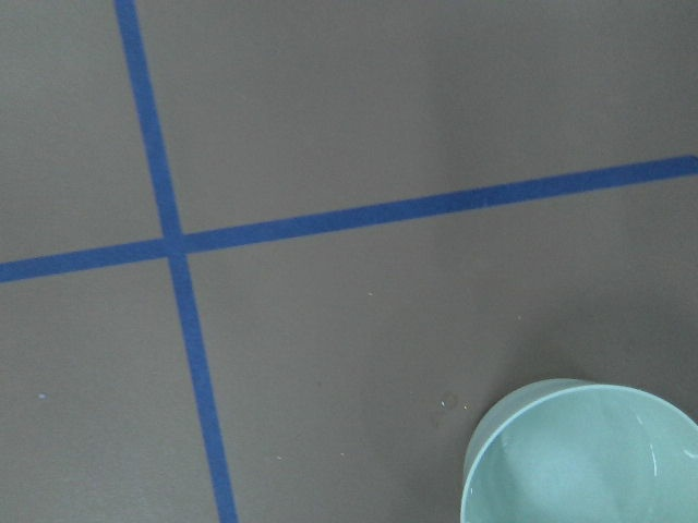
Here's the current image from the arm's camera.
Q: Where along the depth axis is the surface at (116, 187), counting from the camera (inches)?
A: 10.3 inches
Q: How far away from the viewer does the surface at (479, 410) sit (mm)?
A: 271 millimetres
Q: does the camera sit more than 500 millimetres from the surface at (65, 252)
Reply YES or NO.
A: NO
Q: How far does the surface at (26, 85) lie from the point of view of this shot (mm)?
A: 258 millimetres
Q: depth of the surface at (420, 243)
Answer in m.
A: 0.263 metres
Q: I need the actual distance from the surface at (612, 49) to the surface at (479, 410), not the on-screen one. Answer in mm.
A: 197 millimetres
